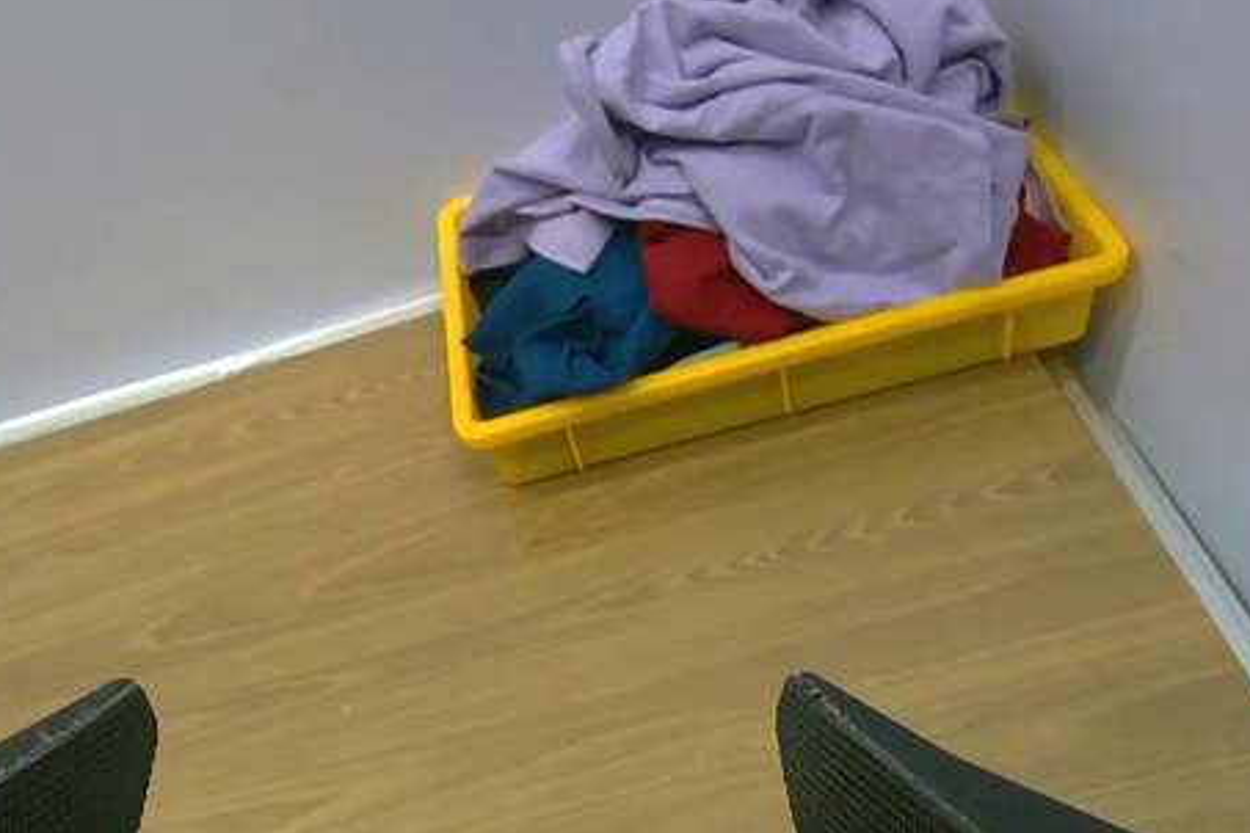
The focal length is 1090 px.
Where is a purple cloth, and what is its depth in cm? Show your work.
Pixel: (804, 111)
Edge pixels: (566, 87), (1027, 153)
Size in the image = sqrt((1027 - 566)^2 + (153 - 87)^2) = 466 px
Physical size: about 23.9 cm
Depth = focal length * physical size / size in the image = 1090 * 23.9 / 466 = 55.9 cm
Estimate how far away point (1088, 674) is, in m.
0.489
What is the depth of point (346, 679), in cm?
61.0
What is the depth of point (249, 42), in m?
0.674
